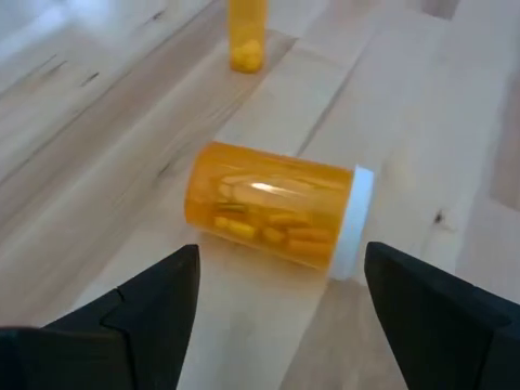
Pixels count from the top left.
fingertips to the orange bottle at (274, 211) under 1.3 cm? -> No.
